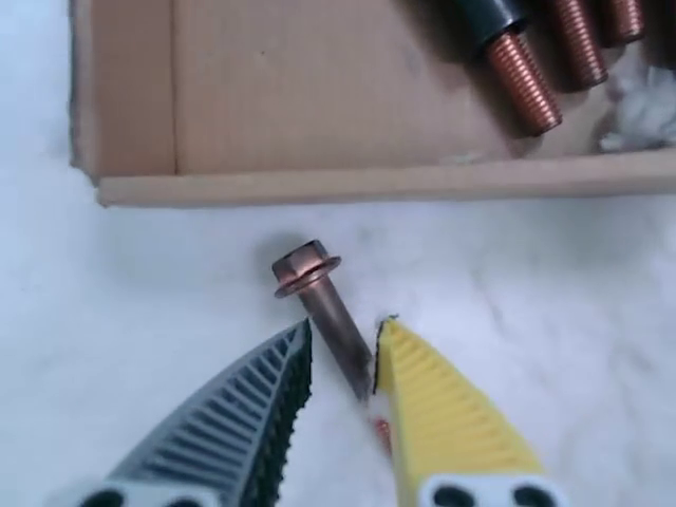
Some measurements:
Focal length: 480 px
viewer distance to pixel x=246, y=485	3.2 inches
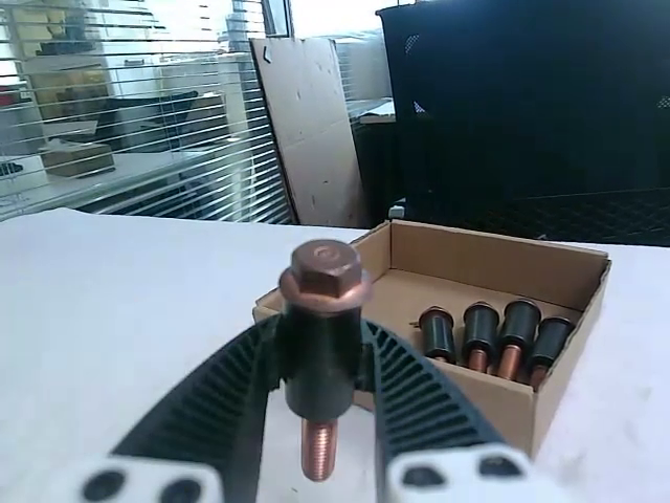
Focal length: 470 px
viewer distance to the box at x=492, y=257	13.1 inches
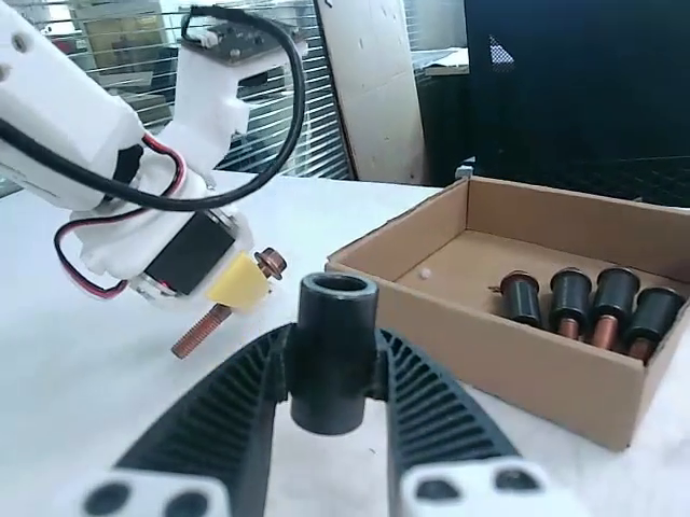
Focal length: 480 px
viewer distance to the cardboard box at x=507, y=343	9.1 inches
